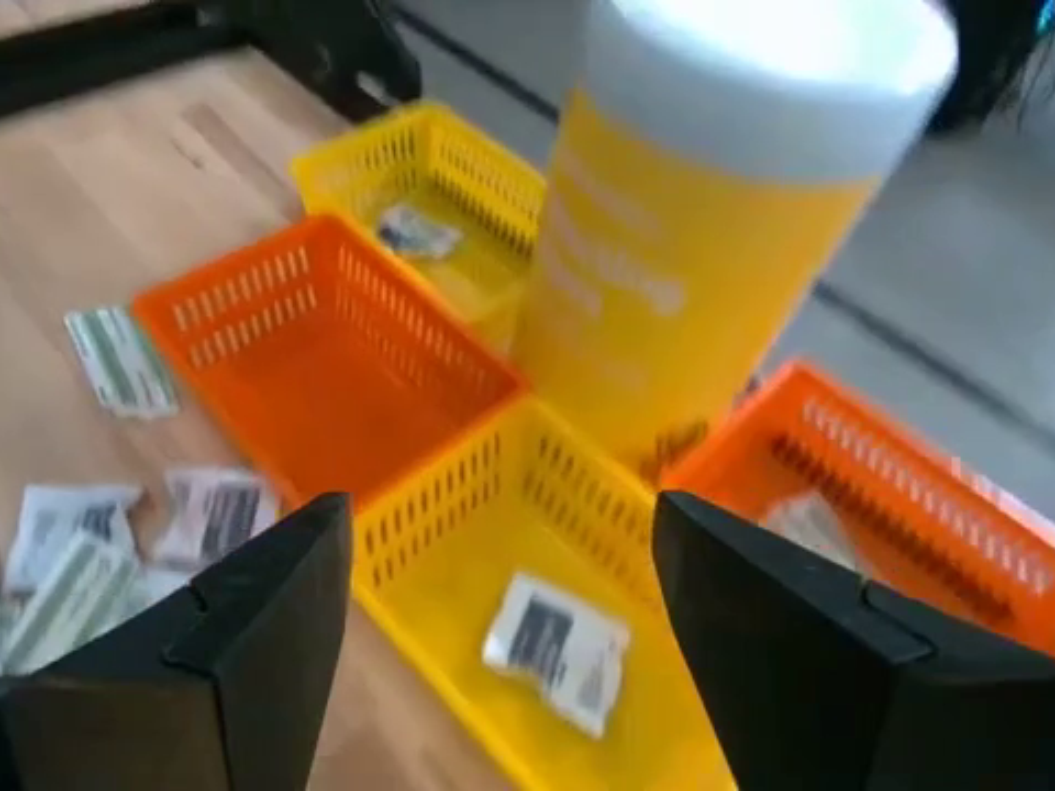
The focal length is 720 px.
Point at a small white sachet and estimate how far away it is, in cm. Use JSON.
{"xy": [557, 644], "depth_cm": 29.0}
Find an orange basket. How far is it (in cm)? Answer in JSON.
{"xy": [952, 541], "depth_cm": 31.1}
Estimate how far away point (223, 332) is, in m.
0.363
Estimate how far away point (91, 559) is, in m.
0.297
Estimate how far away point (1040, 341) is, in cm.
172.4
